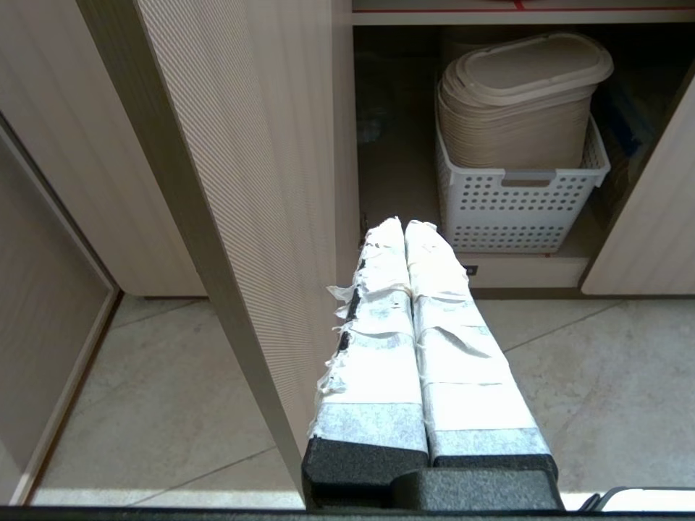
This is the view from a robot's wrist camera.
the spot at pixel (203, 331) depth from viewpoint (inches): 34.7
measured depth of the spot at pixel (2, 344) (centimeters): 66.6
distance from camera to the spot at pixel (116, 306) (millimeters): 927
